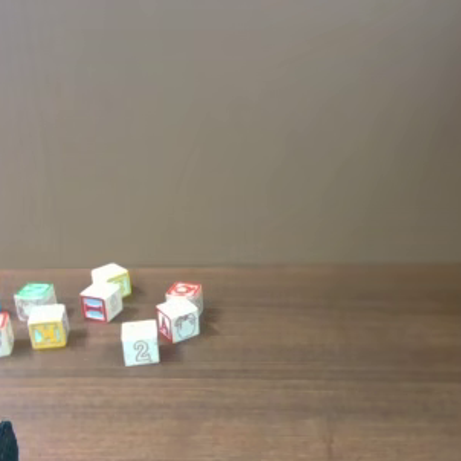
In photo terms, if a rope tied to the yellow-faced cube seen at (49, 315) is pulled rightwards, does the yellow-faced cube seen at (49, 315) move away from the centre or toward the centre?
toward the centre
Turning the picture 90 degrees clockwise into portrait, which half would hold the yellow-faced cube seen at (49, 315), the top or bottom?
top
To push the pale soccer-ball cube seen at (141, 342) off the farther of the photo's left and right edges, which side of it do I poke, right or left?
left
